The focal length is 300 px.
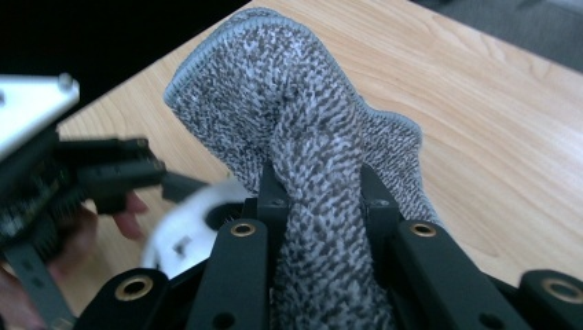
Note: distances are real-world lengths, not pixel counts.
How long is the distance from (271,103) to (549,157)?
0.816 ft

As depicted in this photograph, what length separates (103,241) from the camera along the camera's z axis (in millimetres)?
268

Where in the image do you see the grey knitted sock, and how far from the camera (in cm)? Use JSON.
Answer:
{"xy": [303, 138], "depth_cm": 8.5}

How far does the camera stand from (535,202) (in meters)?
0.216

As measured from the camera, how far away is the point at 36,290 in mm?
134

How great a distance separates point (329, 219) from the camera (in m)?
0.072

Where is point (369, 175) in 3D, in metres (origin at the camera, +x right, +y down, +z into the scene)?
(0.023, 0.003, 0.088)

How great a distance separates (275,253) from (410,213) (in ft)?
0.271

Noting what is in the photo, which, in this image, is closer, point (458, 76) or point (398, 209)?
point (398, 209)

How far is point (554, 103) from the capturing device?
0.251 metres

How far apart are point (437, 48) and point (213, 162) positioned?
25.5 centimetres

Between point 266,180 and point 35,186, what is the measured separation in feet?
0.483

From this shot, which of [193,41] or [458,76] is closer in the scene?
[458,76]

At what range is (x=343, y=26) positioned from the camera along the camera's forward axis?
0.350 meters

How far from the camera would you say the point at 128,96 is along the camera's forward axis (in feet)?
1.174

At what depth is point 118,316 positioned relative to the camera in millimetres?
51

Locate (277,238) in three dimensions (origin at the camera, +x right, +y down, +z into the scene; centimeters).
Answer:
(-0.4, 1.9, 7.8)

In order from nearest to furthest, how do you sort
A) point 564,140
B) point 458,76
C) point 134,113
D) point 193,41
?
1. point 564,140
2. point 458,76
3. point 134,113
4. point 193,41
